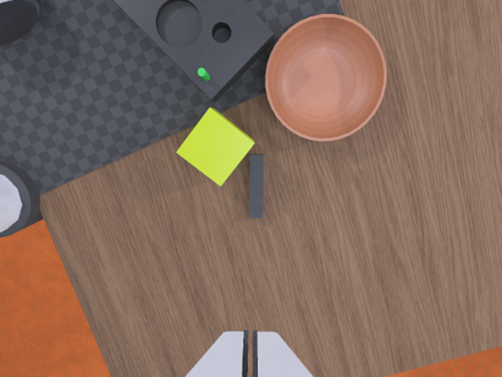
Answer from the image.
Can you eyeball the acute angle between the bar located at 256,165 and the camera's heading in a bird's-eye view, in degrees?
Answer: Approx. 5 deg
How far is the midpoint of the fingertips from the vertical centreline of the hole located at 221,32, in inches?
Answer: Approx. 5 inches
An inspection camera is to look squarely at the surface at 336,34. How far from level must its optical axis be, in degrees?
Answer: Approx. 48 deg
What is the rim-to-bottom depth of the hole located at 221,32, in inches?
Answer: Approx. 1 inch
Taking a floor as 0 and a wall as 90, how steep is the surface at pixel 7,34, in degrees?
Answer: Approx. 90 deg
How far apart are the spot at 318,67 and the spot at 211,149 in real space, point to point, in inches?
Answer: Approx. 6 inches
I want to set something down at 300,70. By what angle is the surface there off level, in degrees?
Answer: Approx. 0 deg
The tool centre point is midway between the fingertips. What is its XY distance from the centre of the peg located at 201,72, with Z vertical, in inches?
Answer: Approx. 4 inches
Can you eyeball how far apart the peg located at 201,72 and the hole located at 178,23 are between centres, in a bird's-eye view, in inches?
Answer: Approx. 2 inches
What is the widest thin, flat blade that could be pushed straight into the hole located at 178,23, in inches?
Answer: Approx. 2 inches
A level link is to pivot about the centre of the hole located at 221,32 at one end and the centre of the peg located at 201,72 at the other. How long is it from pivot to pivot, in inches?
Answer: Approx. 2 inches
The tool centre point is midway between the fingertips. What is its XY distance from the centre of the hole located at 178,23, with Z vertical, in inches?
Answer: Approx. 6 inches
